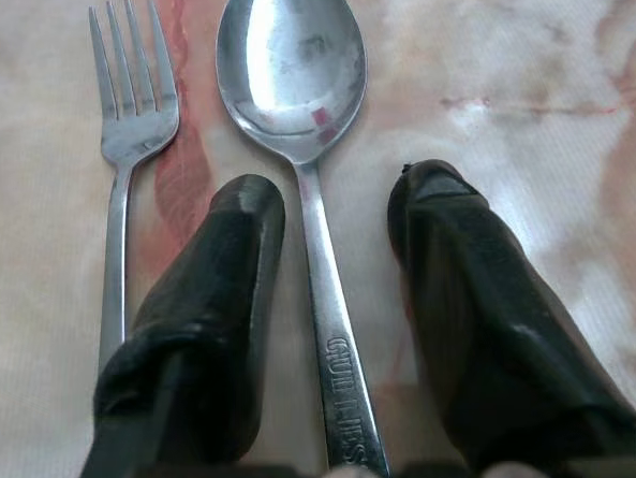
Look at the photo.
Prompt: Please report the distance between the lens and the fork located at (127, 141). Measure in centimetres. A rough figure will do. Write numbers in words.
Response: Twelve centimetres.

Prompt: Where along the depth axis is the steel spoon located at (294, 64), counting from the camera, in centimetres? A rough figure will do. Write numbers in words.
Response: Twelve centimetres.

Prompt: What's the distance from my viewpoint to the surface at (320, 63), in centimetres? A rough figure will do. Write numbers in words.
Response: Twelve centimetres.

